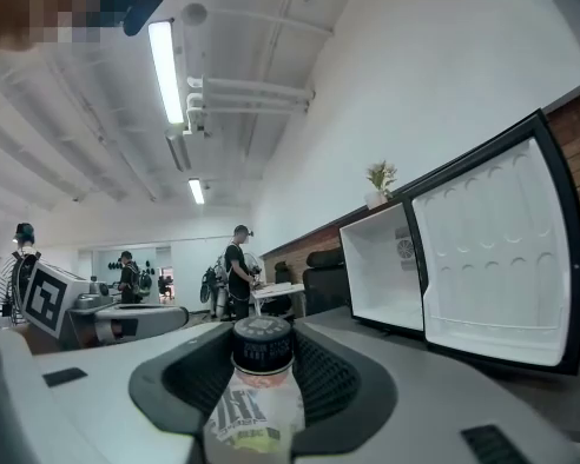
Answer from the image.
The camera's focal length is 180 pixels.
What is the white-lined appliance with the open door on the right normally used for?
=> It appears to be a small refrigerator, which is normally used for keeping food and drinks cold.
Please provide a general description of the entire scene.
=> The photo shows an indoor workspace with white walls, a white ceiling with exposed beams and pipes, and fluorescent lights. In the foreground, a gripper is positioned around a container with a dark lid, and a small appliance with a white interior stands open on the right. Several people in dark clothing are visible in the background, one of them standing at a white table.
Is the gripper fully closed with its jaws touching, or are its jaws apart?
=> The jaws of the gripper are apart, with an object positioned between them.
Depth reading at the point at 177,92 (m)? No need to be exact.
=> about 1.4 m
